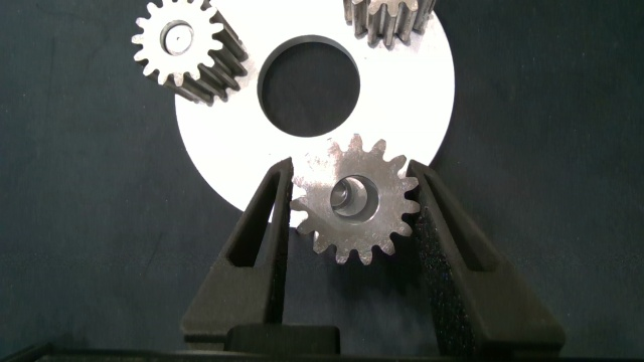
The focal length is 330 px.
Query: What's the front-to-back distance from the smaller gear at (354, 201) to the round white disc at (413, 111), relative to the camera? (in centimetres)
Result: 4.2 cm.
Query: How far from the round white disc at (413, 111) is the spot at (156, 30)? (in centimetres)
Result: 12.0 cm.
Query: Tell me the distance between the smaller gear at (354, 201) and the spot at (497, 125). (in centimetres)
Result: 9.5 cm.
